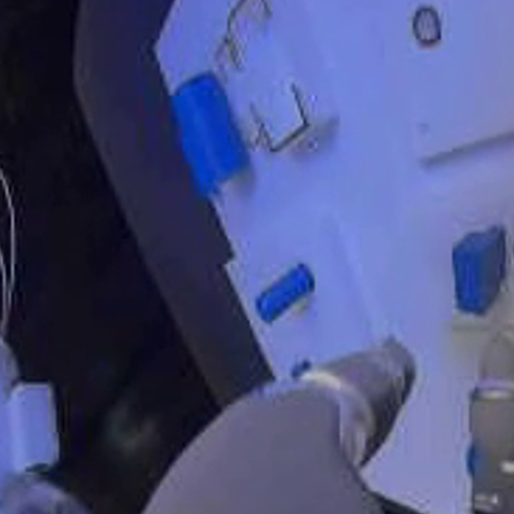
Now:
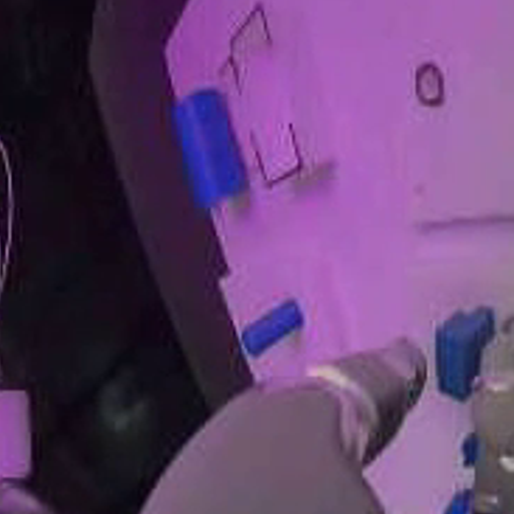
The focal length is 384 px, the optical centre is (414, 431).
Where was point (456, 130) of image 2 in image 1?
[454, 64]
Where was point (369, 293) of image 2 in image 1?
[380, 239]
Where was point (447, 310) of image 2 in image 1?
[461, 233]
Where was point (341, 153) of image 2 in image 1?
[343, 108]
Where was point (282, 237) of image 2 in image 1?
[288, 204]
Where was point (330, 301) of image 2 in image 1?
[339, 259]
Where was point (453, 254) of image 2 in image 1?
[460, 182]
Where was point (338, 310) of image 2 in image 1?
[349, 263]
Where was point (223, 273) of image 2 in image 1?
[227, 257]
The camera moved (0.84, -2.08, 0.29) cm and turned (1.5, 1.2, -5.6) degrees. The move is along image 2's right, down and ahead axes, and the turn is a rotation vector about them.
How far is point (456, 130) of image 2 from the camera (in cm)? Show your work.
Match in image 1: (454, 64)
Lens distortion: too large to triangulate
Depth ≈ 12.0 cm
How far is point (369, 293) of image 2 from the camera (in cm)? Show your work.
Match in image 1: (380, 239)
Lens distortion: too large to triangulate
Depth ≈ 18.8 cm
